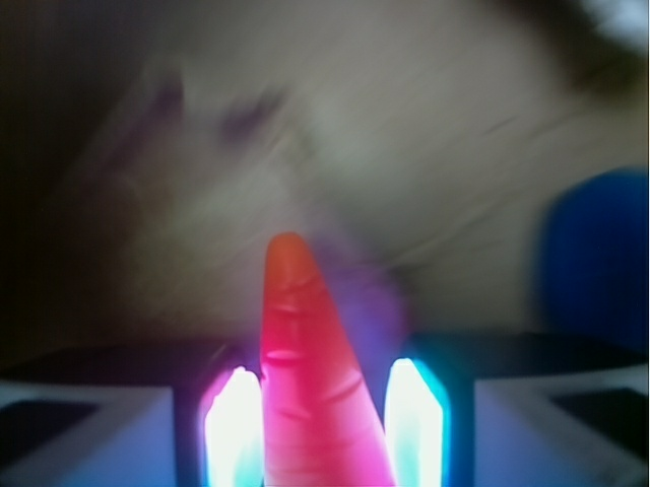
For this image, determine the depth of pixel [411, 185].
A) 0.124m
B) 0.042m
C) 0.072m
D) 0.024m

C)

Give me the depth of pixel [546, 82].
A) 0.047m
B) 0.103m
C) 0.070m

C)

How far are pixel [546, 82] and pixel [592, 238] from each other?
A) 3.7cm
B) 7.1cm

A)

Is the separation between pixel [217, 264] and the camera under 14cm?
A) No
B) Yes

B)

